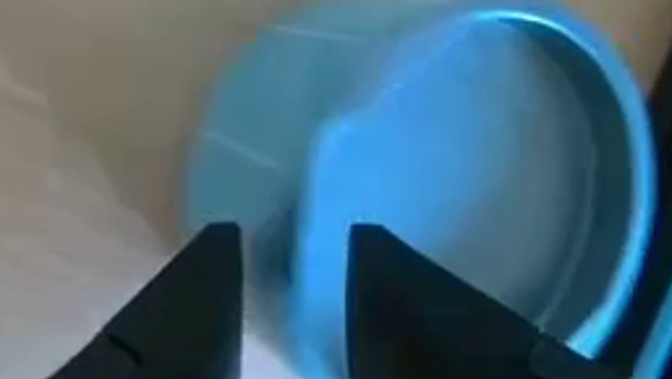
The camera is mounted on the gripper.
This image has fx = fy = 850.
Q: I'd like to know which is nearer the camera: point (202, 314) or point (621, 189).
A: I'd say point (202, 314).
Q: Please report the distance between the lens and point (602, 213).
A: I'd say 14.1 cm.
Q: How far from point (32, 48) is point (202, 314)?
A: Close to 5.8 cm.
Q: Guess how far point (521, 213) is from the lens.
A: Point (521, 213) sits about 13.9 cm away.
